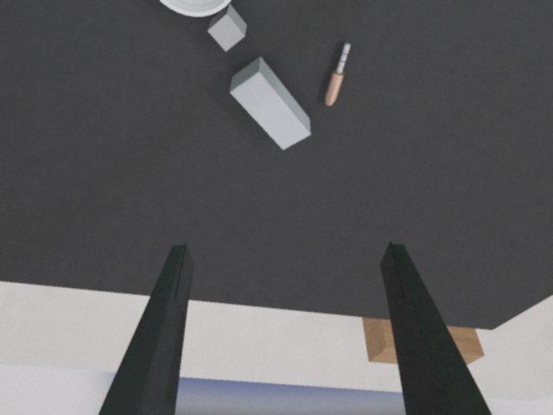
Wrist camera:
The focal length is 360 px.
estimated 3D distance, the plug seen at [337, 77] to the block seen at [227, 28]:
11.5 cm
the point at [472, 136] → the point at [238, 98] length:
27.8 cm
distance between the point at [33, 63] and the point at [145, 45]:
12.1 cm
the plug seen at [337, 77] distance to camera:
35.4 cm
